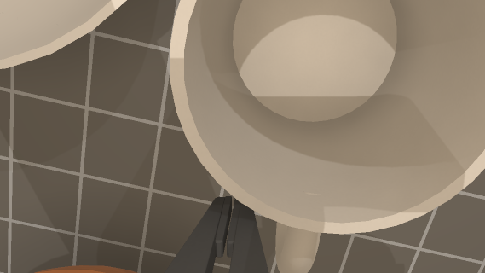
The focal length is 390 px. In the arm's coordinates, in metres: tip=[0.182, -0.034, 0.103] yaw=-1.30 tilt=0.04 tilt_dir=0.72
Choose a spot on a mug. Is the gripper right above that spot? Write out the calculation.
Mug: pixel (349, 75)
Where the gripper would land: (252, 126)
Offset right in the picture: about 0.042 m
Offset up in the picture: about 0.026 m
Picture right, in the arm's axes = (cos(yaw), sin(yaw)) = (cos(-1.30), sin(-1.30)) = (0.267, -0.964)
Picture up, in the arm's axes = (-sin(yaw), cos(yaw)) = (0.964, 0.267)
Move = offset right * picture right + offset up * picture up = 0.042 * (0.267, -0.964) + 0.026 * (0.964, 0.267) = (0.036, -0.034) m
Target = tip + move = (0.182, -0.034) + (0.036, -0.034) = (0.218, -0.068) m
Length of the move = sqrt(0.036^2 + (-0.034)^2) = 0.050 m
Lined up (within 0.02 m)? 0.050 >= 0.02, so no
